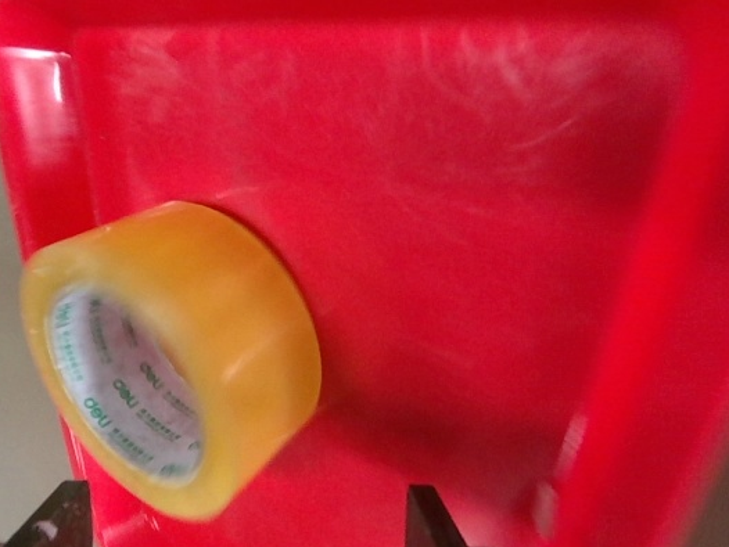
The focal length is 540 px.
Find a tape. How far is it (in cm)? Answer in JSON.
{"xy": [171, 330], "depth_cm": 16.3}
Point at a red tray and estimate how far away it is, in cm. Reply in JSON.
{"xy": [476, 154], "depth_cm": 13.9}
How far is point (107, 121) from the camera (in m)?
0.228
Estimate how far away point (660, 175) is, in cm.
11.5
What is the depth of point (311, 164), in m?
0.172
